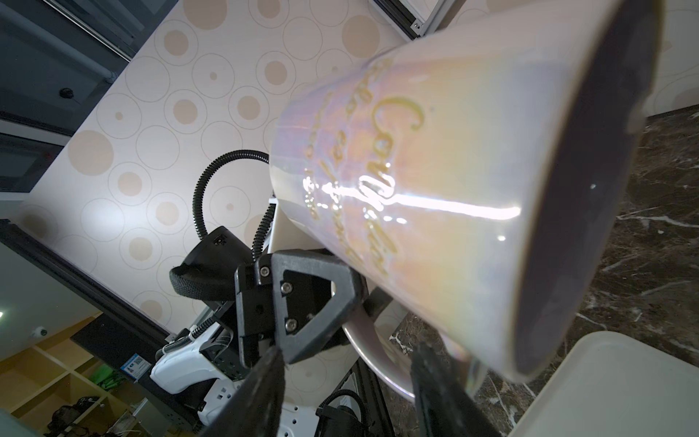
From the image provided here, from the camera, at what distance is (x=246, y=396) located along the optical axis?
0.066 m

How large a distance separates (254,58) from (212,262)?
61.2cm

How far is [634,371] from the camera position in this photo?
25.7cm

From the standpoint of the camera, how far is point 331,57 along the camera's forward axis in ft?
2.180

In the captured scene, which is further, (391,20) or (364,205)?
(391,20)

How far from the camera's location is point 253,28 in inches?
25.06

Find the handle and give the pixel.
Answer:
(378, 355)

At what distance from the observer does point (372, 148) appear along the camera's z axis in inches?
2.72

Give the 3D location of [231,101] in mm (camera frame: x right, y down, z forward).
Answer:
(-309, -283, 640)

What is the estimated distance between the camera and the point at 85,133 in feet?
1.975

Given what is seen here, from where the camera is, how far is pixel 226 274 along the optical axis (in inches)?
8.83

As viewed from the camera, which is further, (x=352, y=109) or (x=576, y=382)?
(x=576, y=382)

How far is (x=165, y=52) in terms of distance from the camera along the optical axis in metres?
0.613

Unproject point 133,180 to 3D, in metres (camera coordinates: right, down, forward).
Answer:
(-0.552, -0.086, 0.623)

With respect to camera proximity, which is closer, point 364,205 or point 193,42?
point 364,205

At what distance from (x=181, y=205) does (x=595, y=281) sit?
2.782 feet

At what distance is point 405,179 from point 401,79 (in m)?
0.026

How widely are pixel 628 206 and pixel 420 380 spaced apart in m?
0.497
